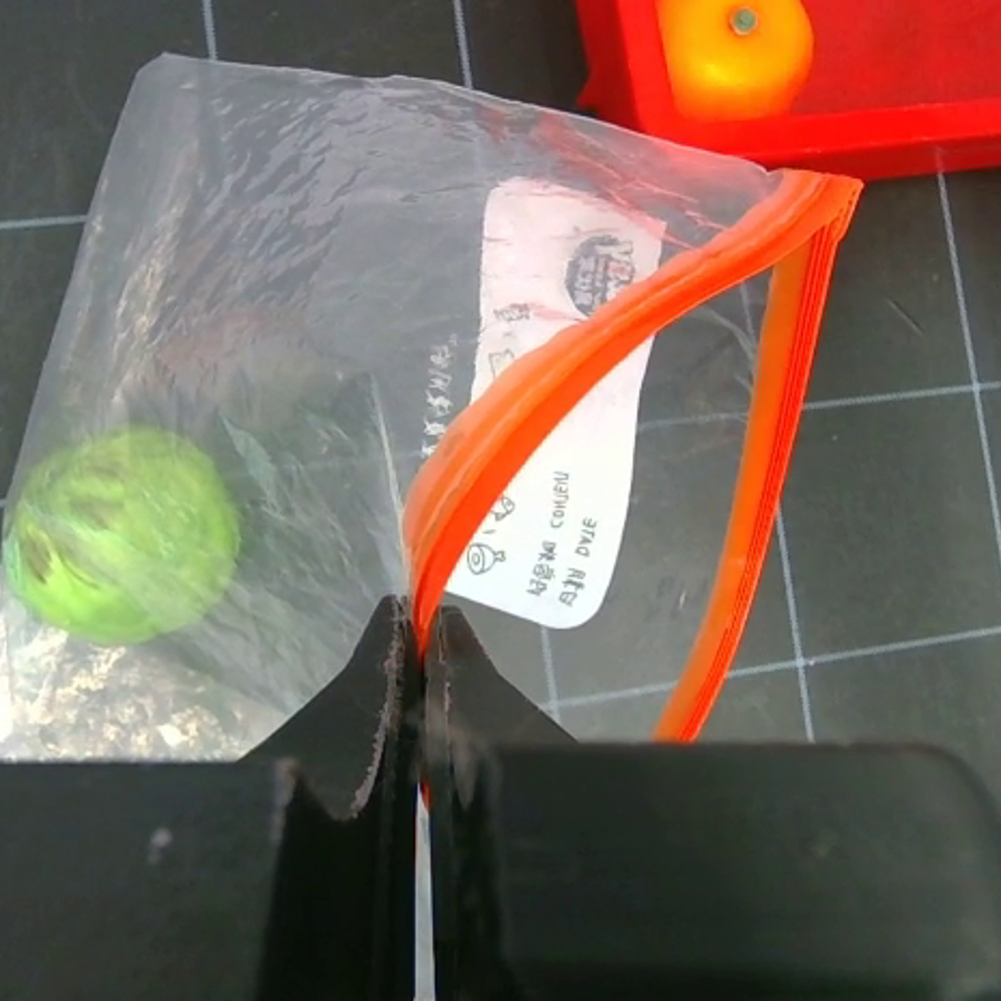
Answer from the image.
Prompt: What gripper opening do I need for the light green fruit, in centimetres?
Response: I'd estimate 9cm.

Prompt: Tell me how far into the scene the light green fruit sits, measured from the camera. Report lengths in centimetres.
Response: Roughly 30cm from the viewpoint.

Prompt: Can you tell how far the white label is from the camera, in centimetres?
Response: Around 27cm.

